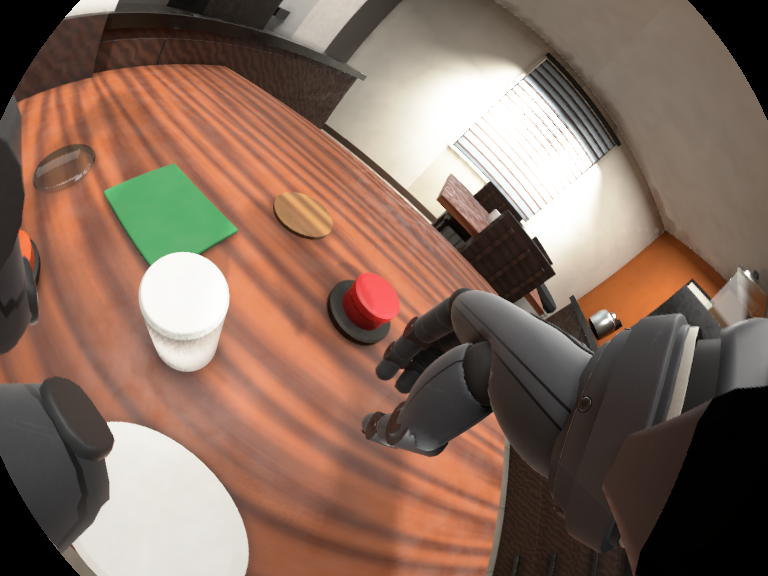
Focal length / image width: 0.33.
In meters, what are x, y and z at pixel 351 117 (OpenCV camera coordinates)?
(-0.396, -2.078, 2.576)

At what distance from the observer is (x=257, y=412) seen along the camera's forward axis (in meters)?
0.199

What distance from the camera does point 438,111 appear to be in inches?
89.83

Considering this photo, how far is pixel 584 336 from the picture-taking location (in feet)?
5.479

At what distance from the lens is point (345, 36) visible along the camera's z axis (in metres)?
1.691

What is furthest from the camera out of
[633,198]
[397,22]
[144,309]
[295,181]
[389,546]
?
[633,198]

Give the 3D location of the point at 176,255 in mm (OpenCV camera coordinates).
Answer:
(-154, -24, 142)

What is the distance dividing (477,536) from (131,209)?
65.8 cm

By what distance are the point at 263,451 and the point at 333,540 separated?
11.7 cm

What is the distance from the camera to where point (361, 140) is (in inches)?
106.93

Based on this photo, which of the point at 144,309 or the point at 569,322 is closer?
the point at 144,309

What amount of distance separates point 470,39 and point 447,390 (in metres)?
3.284

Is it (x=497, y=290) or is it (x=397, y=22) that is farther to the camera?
(x=397, y=22)

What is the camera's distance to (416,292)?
0.488 m

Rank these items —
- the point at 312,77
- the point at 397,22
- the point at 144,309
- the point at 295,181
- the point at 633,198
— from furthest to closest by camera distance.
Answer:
the point at 633,198
the point at 397,22
the point at 312,77
the point at 295,181
the point at 144,309

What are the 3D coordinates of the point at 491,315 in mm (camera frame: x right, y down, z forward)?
(41, 11, 91)

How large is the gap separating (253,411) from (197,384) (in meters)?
0.059

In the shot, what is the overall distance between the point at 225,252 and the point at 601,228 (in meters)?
3.641

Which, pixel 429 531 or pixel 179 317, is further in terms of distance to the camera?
pixel 429 531

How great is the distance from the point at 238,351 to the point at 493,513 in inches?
18.07

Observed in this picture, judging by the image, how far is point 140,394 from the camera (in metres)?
0.131

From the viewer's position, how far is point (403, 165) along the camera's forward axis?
2758mm

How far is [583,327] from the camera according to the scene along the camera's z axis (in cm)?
170.9
